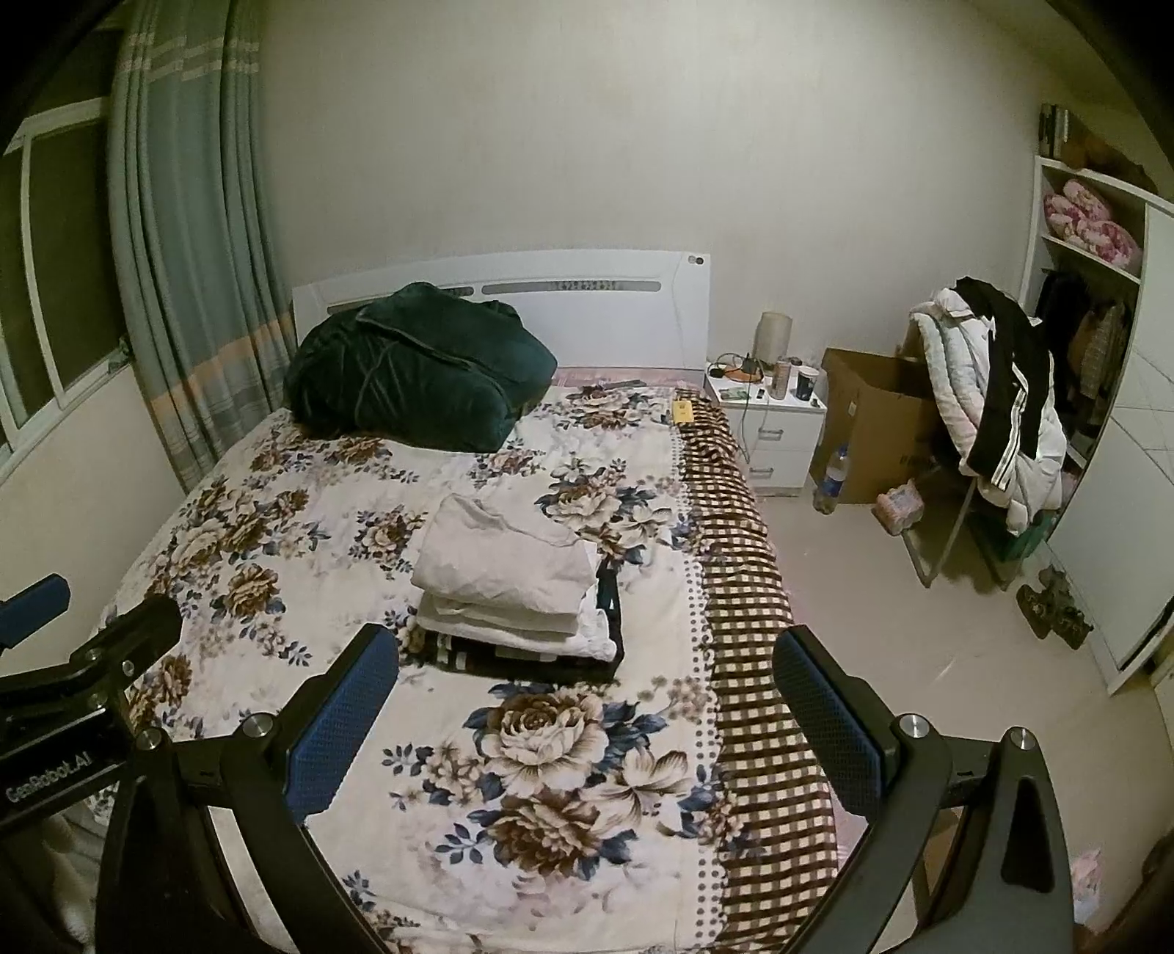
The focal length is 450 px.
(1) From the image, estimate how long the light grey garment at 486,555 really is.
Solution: 0.272m
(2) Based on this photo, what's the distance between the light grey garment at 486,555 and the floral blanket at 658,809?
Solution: 0.480m
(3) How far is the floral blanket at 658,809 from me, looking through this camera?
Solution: 0.561m
